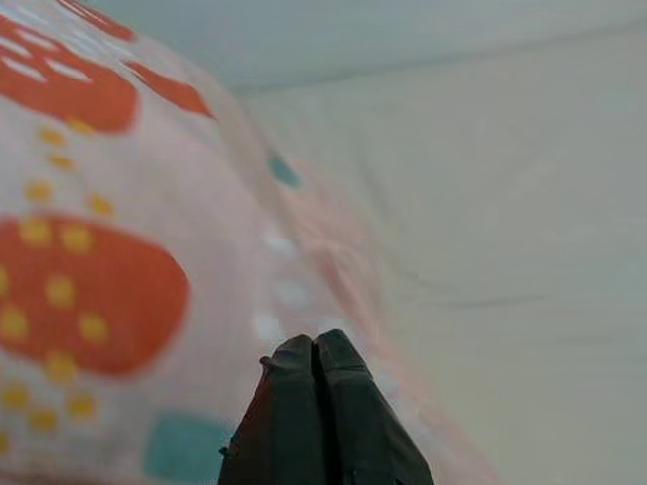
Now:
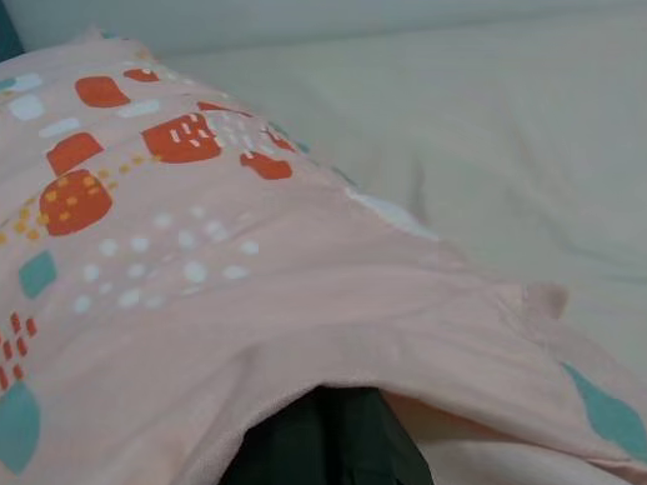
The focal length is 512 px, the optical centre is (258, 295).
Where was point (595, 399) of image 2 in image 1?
hidden
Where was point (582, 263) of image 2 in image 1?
[443, 297]
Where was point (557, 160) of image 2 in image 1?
[419, 204]
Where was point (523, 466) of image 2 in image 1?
out of view
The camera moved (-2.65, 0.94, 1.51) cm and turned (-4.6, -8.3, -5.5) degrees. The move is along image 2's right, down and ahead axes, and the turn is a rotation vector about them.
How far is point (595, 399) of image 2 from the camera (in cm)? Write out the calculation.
Match in image 1: hidden, so can't triangulate
Depth by eye ≈ 12.4 cm
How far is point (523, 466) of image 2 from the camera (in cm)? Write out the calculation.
Match in image 1: out of view, so can't triangulate
Depth by eye ≈ 9.4 cm
